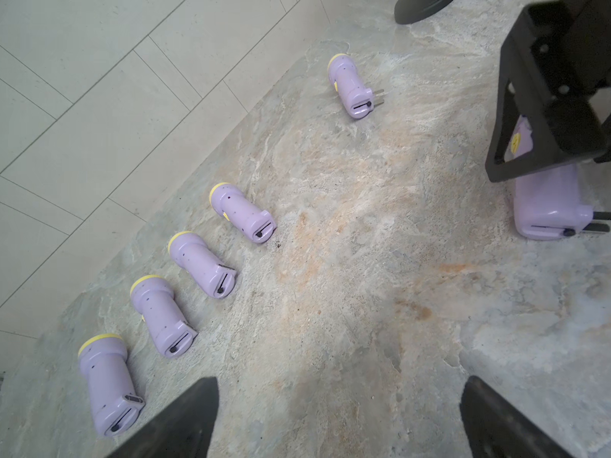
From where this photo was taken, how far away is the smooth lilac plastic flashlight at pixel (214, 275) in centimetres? It's about 28.6 centimeters away.
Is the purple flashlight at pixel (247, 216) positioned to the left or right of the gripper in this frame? Pretty sure it's left.
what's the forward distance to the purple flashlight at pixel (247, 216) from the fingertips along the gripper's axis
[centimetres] Approximately 22.5 centimeters.
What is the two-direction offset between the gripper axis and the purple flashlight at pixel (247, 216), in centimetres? The alignment correction needed for the purple flashlight at pixel (247, 216) in gripper coordinates is 11.2 centimeters to the left and 2.8 centimeters down.
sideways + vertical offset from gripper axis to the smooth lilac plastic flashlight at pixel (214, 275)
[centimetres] The in-plane displacement from the gripper axis to the smooth lilac plastic flashlight at pixel (214, 275) amounts to 14.0 centimeters to the left and 7.4 centimeters down.
